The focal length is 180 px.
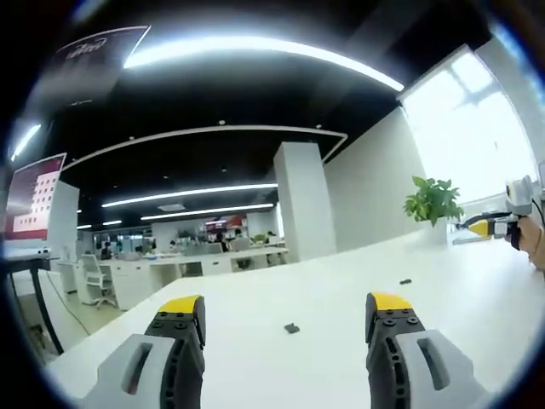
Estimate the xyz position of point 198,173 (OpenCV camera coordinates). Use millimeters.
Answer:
(-1858, -925, 3683)

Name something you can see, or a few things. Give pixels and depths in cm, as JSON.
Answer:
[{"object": "white table", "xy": [255, 358], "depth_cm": 19.7}]

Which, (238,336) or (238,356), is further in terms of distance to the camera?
(238,336)

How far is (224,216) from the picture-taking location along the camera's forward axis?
4.851 meters

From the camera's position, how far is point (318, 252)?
2.982 metres

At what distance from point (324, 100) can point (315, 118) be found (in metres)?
0.400

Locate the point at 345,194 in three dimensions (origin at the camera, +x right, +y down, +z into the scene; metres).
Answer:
(1.223, -0.381, 3.299)

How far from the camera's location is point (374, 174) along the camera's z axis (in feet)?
8.442

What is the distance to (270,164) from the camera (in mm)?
3815

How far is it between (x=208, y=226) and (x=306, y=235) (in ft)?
9.703

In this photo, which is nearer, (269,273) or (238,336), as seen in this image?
(238,336)

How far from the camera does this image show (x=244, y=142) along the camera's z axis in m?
3.006

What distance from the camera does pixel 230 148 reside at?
3097 mm

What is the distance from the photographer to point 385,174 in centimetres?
235.1

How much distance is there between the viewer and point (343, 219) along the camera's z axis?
11.113 ft

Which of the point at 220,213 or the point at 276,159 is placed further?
the point at 220,213

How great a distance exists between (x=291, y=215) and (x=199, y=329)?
2969 mm

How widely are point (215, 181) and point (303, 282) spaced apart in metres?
4.060
